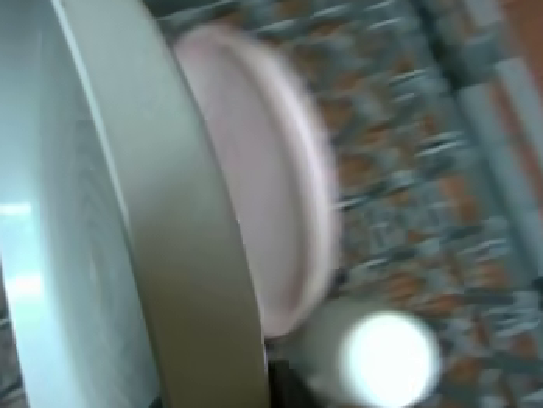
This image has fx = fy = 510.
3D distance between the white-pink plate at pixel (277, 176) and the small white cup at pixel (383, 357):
13 centimetres
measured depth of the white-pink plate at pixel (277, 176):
26 centimetres
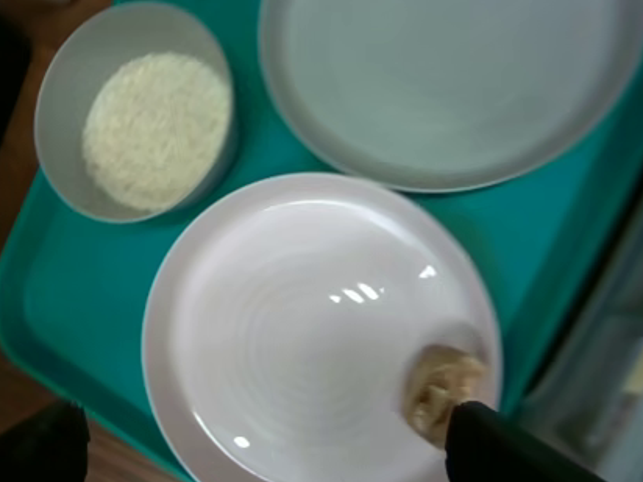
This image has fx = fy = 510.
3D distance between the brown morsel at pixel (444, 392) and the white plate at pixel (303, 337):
8 centimetres
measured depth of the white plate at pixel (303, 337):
28 centimetres
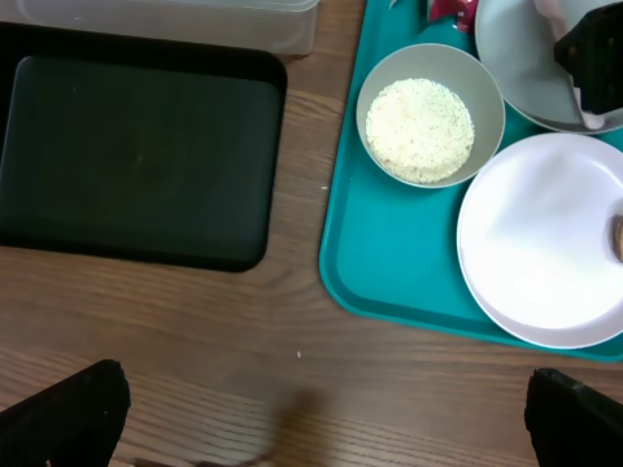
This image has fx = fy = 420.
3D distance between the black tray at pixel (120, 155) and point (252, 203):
13 centimetres
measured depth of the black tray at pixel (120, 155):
39 centimetres
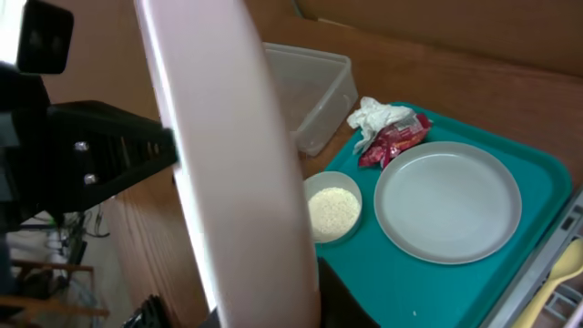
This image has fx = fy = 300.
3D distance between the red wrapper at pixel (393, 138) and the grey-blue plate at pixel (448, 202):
13 centimetres
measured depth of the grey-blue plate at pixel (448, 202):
43 centimetres
